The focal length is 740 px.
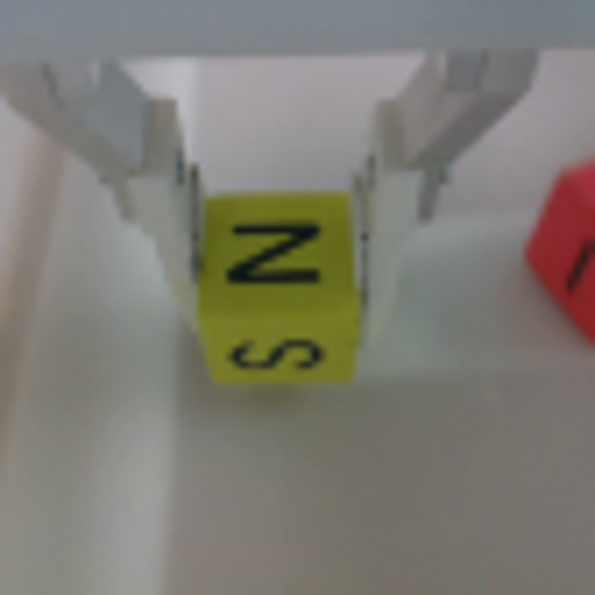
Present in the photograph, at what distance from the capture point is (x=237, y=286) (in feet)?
0.522

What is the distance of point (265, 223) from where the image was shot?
0.165m

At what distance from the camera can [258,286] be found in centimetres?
15.9

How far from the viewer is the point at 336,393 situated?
0.181 metres

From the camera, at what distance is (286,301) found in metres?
0.157
